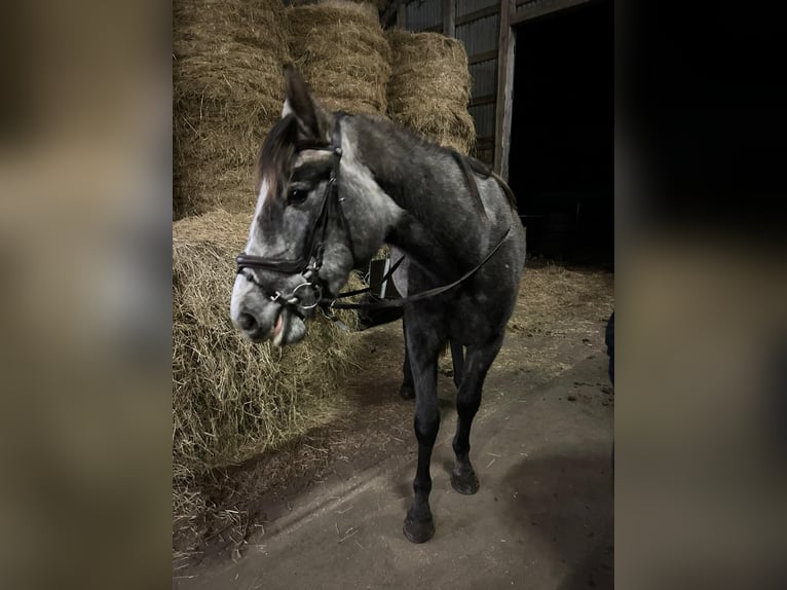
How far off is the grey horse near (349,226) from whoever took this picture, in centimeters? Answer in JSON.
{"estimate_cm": 180.1}
